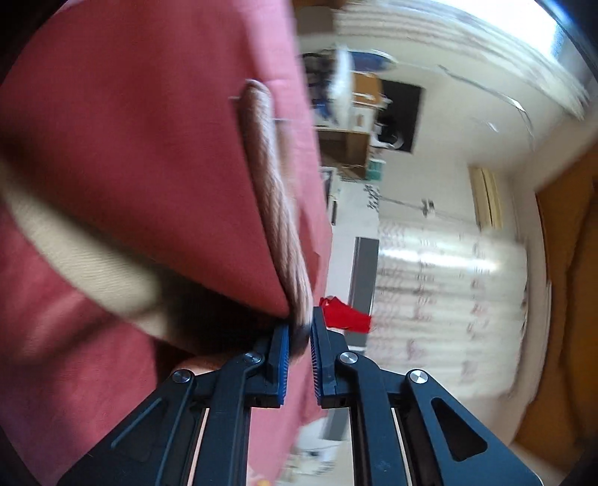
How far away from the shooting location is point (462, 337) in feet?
5.654

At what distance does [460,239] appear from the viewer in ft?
6.626

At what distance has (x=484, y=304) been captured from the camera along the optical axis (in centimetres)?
178.7

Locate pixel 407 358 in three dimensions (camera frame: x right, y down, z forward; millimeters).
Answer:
(956, 937, 1734)

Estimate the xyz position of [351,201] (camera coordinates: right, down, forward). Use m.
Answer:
(0.507, -0.487, 2.188)

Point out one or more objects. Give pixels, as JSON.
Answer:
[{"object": "bed cover", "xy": [130, 131]}, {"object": "pink sweater", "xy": [269, 194]}]

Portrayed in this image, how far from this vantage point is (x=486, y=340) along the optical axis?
5.475ft

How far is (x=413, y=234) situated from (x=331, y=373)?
7.520 ft

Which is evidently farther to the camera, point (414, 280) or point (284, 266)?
point (414, 280)

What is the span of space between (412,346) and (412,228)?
3.678 ft

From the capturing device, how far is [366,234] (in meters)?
2.076

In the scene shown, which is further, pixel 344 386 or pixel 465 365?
pixel 465 365

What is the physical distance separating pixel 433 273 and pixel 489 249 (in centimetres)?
88.4

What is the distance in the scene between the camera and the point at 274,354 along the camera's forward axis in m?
0.075

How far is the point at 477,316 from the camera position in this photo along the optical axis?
176.0 centimetres

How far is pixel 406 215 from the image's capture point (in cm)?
213.4

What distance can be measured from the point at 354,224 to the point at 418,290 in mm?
853
